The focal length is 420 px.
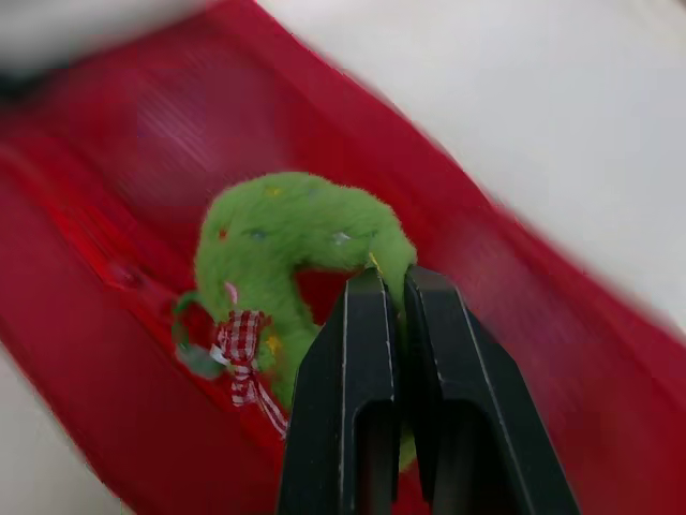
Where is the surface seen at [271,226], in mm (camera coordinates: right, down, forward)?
(-18, -8, 105)

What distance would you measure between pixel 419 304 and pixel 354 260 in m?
0.033

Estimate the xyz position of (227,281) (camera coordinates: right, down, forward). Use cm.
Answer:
(-2.8, 0.6, 10.1)

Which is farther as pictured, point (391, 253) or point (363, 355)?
point (391, 253)

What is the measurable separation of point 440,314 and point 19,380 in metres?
0.139

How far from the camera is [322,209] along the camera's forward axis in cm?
10.5

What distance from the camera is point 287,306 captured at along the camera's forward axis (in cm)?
10.0

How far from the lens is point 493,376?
6.0 cm

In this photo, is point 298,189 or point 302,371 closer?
point 302,371

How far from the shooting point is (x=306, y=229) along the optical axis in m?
0.105

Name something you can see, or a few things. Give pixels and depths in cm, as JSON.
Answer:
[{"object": "green wreath", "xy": [291, 230], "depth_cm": 10.5}]

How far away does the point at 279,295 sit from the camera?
100 millimetres

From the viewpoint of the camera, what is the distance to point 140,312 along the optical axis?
13.9 centimetres

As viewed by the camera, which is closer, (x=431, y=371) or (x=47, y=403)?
(x=431, y=371)

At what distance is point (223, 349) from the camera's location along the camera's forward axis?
98 mm

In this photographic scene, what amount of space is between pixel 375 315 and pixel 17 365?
0.430 feet

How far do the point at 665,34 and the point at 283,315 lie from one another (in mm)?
377

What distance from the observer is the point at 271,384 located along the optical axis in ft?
0.310
